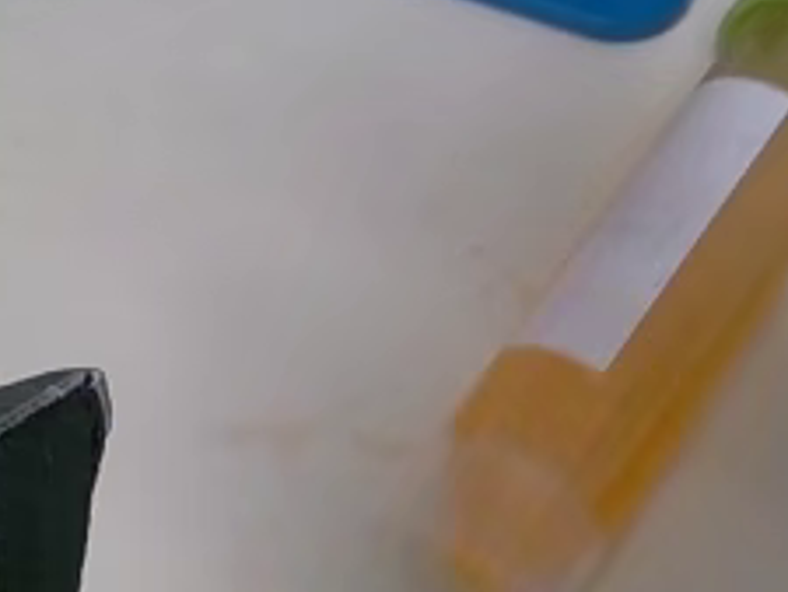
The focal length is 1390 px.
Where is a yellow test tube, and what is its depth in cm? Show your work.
Pixel: (576, 418)
Edges: (595, 229), (748, 335)
Size in the image = sqrt((748 - 595)^2 + (335 - 229)^2) = 186 px
Physical size: about 2.7 cm
Depth = focal length * physical size / size in the image = 1390 * 2.7 / 186 = 20.2 cm
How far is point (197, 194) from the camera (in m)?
0.23
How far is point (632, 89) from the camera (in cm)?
24.8
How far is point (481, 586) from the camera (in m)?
0.20
